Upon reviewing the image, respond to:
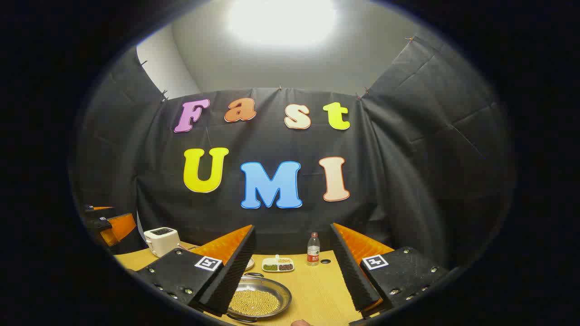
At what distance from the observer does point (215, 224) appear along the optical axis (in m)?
0.732

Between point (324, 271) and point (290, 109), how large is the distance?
44.93 inches

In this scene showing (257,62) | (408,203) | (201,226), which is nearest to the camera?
(408,203)

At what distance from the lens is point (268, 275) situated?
1.568 feet

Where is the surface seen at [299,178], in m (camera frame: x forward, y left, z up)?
(0.837, -0.051, -0.080)

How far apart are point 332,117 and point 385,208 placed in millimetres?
789

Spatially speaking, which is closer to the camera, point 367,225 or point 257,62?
point 367,225

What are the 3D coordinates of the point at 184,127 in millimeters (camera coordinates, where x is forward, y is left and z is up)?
(840, 795, 331)

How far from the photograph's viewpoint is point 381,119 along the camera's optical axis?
2.635ft

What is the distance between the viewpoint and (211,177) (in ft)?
2.624

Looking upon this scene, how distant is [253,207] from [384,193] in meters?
0.778

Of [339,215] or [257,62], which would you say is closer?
[339,215]

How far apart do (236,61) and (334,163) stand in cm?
224.9

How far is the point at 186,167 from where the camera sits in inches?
31.04

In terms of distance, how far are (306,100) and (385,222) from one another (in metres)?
1.110

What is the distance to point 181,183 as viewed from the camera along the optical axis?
759mm

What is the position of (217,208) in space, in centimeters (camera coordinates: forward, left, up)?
(75.9, 43.7, -28.2)

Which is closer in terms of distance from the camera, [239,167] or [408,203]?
[408,203]

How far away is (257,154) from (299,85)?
7.148 feet

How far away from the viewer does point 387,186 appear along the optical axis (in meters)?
0.712

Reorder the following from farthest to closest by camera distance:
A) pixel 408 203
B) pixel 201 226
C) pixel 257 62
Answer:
pixel 257 62 → pixel 201 226 → pixel 408 203

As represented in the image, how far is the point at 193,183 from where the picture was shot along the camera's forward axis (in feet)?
2.536

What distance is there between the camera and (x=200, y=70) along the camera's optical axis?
1535 mm
